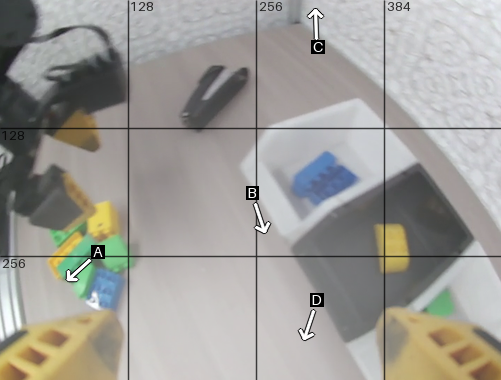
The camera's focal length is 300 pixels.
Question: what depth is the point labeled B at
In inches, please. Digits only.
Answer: 13.7

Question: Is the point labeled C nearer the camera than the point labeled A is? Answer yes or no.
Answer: No.

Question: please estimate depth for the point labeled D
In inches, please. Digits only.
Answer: 11.0

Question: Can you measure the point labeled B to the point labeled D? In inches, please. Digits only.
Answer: 5.3

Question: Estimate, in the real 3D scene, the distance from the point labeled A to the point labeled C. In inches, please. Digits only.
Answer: 29.9

